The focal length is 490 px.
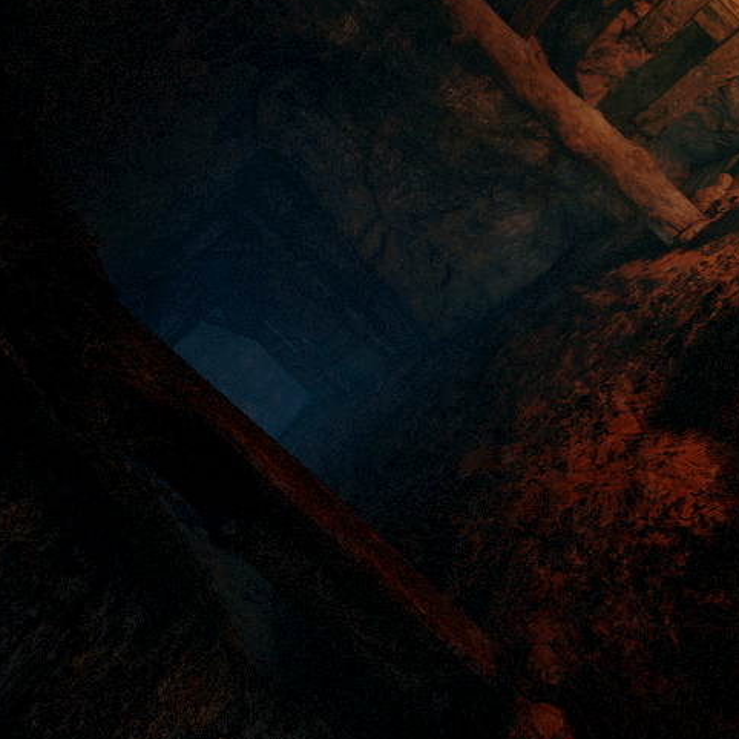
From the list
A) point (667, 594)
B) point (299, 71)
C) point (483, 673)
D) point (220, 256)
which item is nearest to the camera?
point (667, 594)

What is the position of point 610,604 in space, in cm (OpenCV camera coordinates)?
(105, 103, 236)

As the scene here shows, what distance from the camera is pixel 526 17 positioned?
3.99m

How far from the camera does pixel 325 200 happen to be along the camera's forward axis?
7.66m

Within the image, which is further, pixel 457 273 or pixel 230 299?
pixel 230 299

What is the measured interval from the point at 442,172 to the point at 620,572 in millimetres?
5283

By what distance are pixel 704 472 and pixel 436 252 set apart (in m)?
5.41

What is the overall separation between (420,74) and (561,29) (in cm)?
142

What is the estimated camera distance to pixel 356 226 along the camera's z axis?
7.70 metres

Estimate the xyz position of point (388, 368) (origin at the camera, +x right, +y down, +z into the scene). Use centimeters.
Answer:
(33, -5, 945)

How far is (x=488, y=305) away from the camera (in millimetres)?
7352

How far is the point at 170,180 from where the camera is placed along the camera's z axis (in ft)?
20.7

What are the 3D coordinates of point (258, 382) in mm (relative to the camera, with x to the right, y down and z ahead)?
(-3944, 406, 17032)

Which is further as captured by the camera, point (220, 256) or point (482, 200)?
point (220, 256)

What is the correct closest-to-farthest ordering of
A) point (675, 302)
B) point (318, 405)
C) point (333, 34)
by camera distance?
1. point (675, 302)
2. point (333, 34)
3. point (318, 405)

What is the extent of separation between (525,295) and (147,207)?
5259 mm

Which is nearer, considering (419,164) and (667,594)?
(667,594)

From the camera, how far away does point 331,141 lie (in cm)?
670

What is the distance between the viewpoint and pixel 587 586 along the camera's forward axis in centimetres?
252

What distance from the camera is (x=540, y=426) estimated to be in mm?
3923

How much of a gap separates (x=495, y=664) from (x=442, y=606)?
346 mm

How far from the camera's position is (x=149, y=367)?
1985mm

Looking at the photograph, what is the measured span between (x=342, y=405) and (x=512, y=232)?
5487 millimetres
